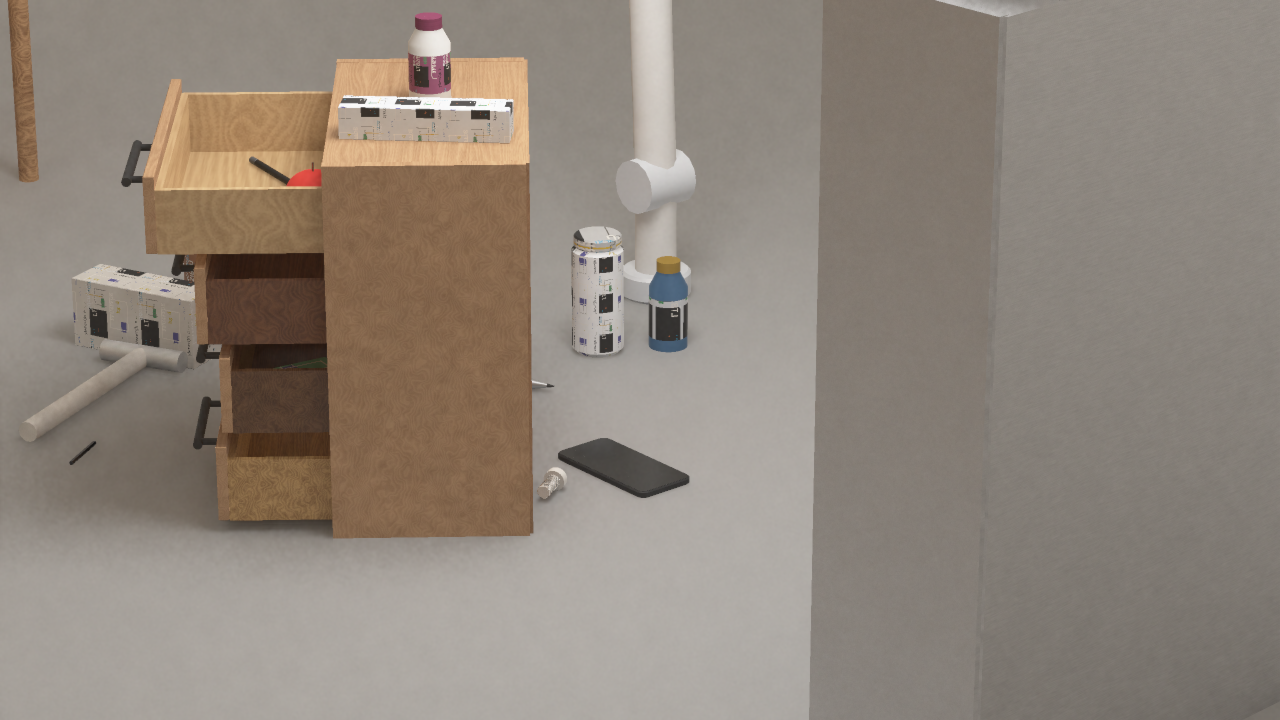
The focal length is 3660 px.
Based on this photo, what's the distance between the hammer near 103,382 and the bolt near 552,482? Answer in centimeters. 62 cm
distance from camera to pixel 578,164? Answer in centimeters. 526 cm
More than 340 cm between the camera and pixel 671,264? Yes
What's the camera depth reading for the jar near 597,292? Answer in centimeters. 451 cm
